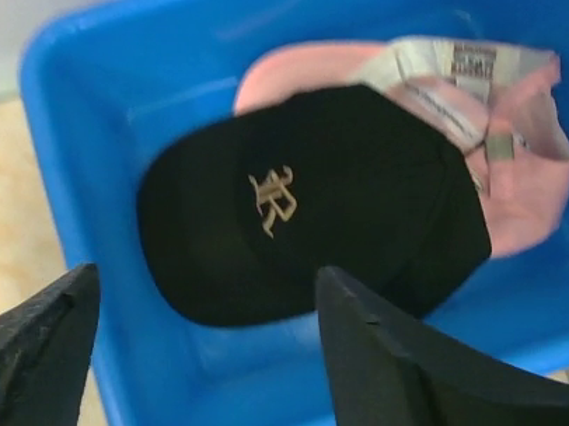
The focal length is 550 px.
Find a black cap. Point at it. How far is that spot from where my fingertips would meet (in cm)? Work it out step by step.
Where the fingertips would meet: pixel (209, 270), depth ≈ 14.9 cm
Black cap: pixel (327, 177), depth ≈ 37.5 cm
Ahead = object depth - fingertip depth = 37.5 - 14.9 = 22.6 cm
Right of the fingertips ≈ 7.5 cm
Down from the fingertips ≈ -3.3 cm
Total distance = √(ahead² + right² + down²) = √(22.6² + 7.5² + (-3.3)²) = 24.0 cm
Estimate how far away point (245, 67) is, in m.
0.469
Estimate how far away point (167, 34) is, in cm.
39.2
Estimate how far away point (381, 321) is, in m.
0.101
